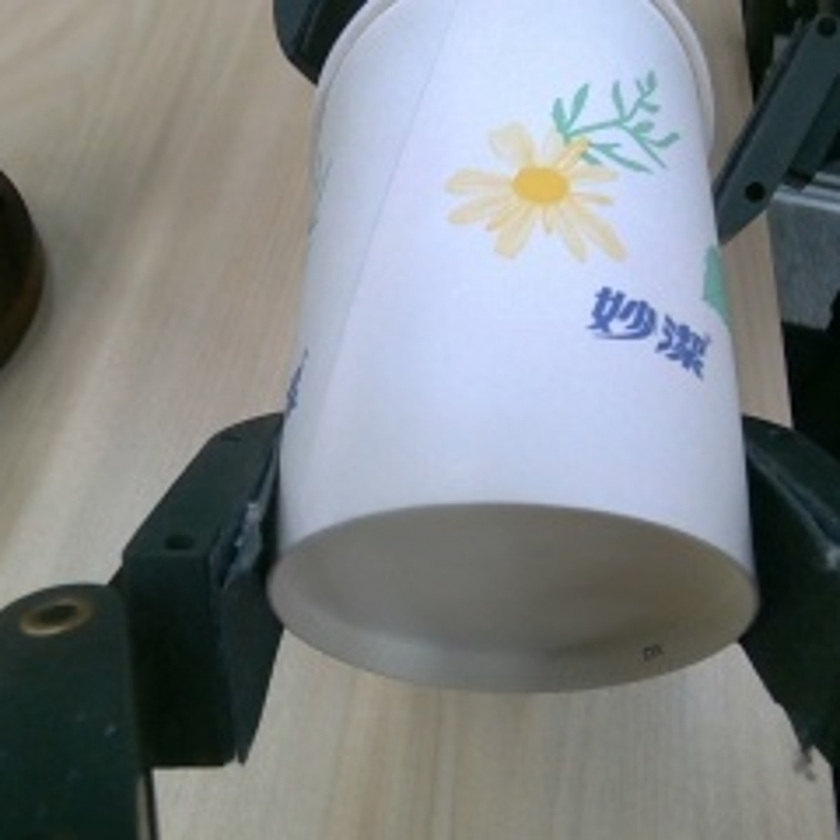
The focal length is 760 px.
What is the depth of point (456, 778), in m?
0.16
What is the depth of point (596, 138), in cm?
7.7
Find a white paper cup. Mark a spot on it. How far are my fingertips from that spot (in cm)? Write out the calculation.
Where the fingertips would meet: pixel (492, 470), depth ≈ 11.4 cm
White paper cup: pixel (516, 537), depth ≈ 6.5 cm
Forward = object depth - fingertip depth = 6.5 - 11.4 = -4.9 cm
Right of the fingertips ≈ -0.2 cm
Down from the fingertips ≈ 0.2 cm
Distance = sqrt(forward^2 + right^2 + down^2) = sqrt((-4.9)^2 + (-0.2)^2 + 0.2^2) = 4.9 cm
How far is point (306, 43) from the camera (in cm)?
13.9
